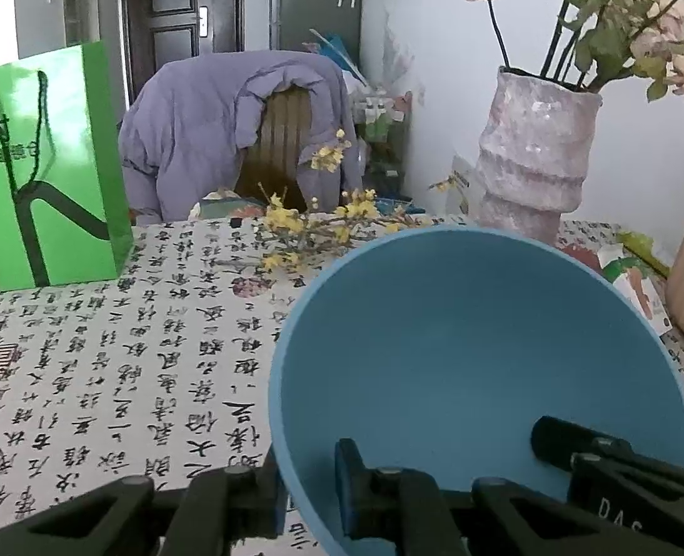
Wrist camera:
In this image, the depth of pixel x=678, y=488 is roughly 8.6 centimetres.
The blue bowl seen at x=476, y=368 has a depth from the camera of 21.1 centimetres.
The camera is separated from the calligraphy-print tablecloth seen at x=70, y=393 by 37.0 centimetres.
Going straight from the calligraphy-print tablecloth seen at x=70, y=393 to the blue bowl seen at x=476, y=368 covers 35.7 centimetres.
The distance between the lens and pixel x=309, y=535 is 28.1 centimetres.
